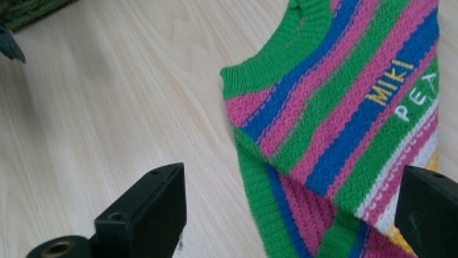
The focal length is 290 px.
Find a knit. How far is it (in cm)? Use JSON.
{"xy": [332, 95], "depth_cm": 18.5}
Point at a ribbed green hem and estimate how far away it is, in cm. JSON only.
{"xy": [248, 77], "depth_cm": 19.8}
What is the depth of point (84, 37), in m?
0.264
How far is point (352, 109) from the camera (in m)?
0.179
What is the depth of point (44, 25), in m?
0.279
